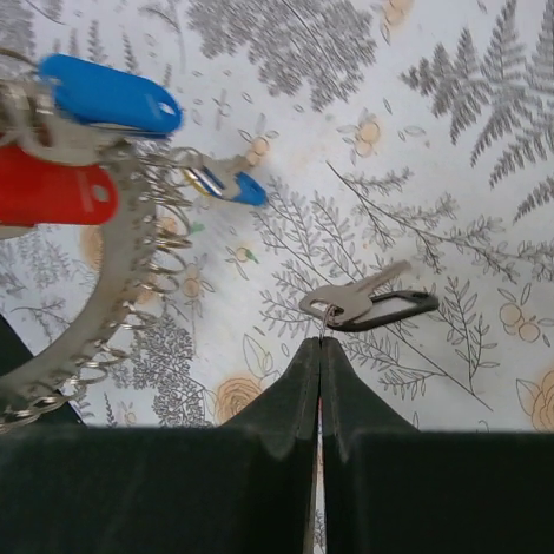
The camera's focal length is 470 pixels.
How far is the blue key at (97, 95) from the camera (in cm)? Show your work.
Real size ~ 4.2 cm
Edge pixels: (44, 80), (180, 120)
Size in pixels = sqrt((180 - 44)**2 + (120 - 80)**2) = 142 px
Distance from the camera = focal length * real size / size in pixels = 470 * 4.2 / 142 = 13.9 cm
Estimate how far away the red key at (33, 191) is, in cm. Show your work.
Real size ~ 1.9 cm
Edge pixels: (33, 157), (33, 224)
Size in pixels = 224 - 157 = 67 px
Distance from the camera = focal length * real size / size in pixels = 470 * 1.9 / 67 = 13.3 cm
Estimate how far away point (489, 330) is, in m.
0.202
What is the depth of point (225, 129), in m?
0.254
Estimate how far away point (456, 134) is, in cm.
20.2
